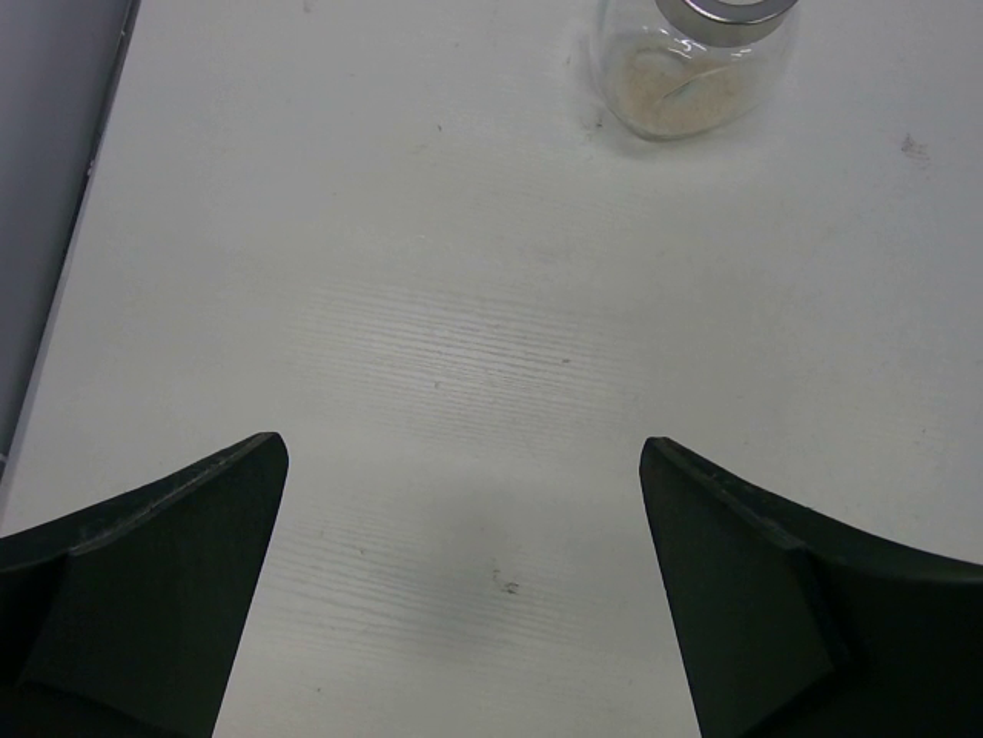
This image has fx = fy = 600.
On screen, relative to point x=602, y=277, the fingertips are lower.
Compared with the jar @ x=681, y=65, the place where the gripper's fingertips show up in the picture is lower.
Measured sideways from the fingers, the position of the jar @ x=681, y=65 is 0.10 m to the right.
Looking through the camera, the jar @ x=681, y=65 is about 0.28 m away.
